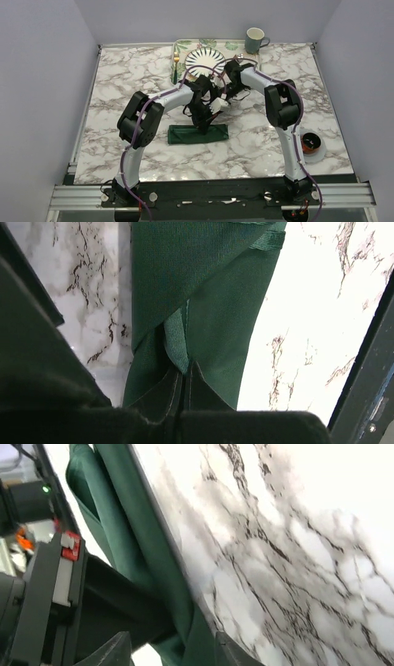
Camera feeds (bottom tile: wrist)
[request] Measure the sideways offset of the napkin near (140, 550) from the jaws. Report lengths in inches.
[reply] I'd say 1 in left.
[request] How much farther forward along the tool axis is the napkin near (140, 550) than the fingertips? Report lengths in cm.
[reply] Something like 8 cm.
